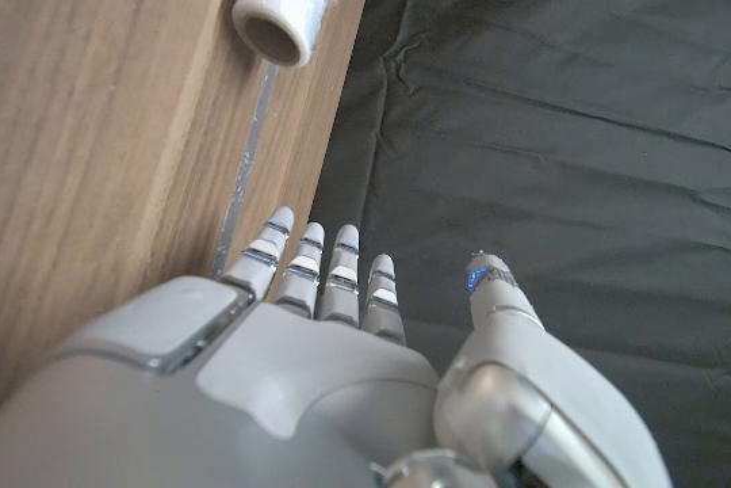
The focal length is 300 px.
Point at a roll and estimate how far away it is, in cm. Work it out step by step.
Position in the image: (276, 25)
Edges: (238, 33), (318, 33)
Size in pixels = 318 - 238 = 80 px
Physical size ~ 4.6 cm
Distance = focal length * physical size / size in pixels = 300 * 4.6 / 80 = 17.2 cm
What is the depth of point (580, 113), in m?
0.519
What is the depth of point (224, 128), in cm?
19.1
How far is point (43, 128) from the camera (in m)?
0.094
